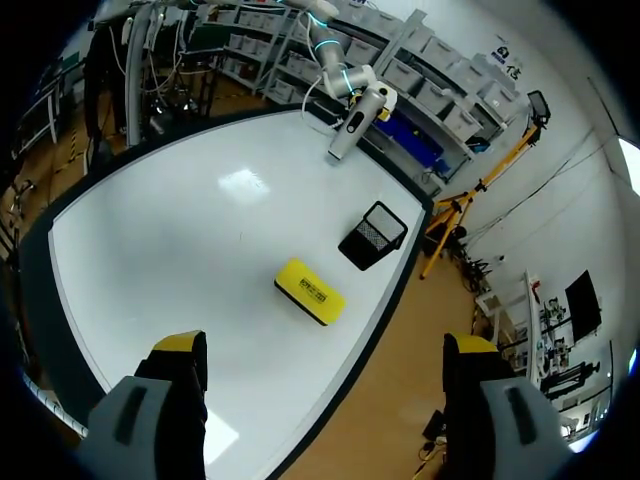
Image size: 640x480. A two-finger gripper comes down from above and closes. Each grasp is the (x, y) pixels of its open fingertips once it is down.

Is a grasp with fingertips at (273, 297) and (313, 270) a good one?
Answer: Yes

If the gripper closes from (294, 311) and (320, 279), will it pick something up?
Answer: Yes

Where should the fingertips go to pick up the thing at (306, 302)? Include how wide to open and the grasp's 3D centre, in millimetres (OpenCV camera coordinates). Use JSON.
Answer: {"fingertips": [[303, 326], [335, 288]], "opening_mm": 88, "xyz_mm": [-7, 96, 321]}

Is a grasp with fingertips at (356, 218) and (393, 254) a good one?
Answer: Yes

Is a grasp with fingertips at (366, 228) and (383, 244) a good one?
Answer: No

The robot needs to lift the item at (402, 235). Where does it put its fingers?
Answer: [[358, 217], [392, 254]]

